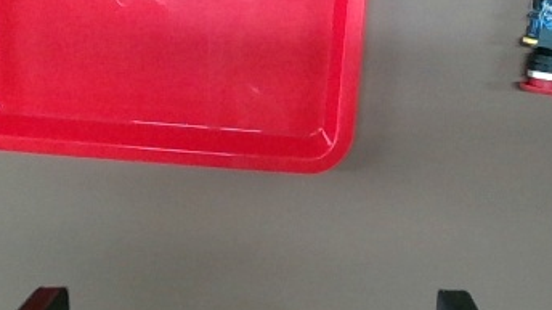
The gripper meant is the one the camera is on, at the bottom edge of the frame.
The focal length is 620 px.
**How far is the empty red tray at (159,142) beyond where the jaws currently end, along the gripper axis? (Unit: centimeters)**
36.1 centimeters

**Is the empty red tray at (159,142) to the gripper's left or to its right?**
Left

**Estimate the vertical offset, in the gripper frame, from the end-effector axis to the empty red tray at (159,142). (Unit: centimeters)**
Down: 3.2 centimeters

